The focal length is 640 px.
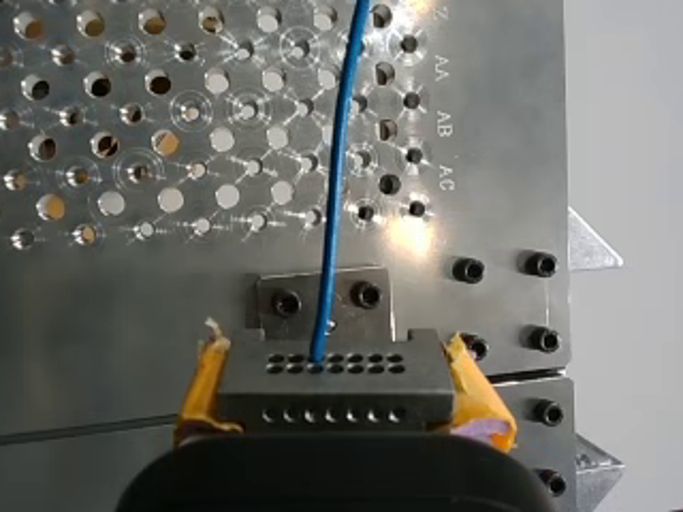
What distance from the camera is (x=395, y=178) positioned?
0.796 ft

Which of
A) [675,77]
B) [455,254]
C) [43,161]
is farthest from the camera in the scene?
[675,77]

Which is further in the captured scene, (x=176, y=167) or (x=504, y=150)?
(x=504, y=150)

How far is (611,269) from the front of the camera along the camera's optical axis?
1.000 ft

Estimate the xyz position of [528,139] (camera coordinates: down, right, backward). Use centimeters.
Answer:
(-4.5, 7.2, -25.1)

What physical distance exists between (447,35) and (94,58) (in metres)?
0.125

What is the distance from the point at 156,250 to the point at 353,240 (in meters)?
0.071

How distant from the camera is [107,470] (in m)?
0.229

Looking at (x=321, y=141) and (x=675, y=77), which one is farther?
(x=675, y=77)

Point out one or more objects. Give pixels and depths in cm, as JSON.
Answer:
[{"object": "dark connector", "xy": [336, 387], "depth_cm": 10.2}]

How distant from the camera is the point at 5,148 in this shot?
214 mm

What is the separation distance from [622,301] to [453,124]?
0.430ft

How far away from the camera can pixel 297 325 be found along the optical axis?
0.233 meters

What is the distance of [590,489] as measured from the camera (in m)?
0.284

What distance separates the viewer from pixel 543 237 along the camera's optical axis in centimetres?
25.6

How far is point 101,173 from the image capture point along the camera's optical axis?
0.725 feet

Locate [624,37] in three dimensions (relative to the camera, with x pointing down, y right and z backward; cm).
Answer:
(-9.6, 12.4, -28.9)

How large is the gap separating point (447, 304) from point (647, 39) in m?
0.154
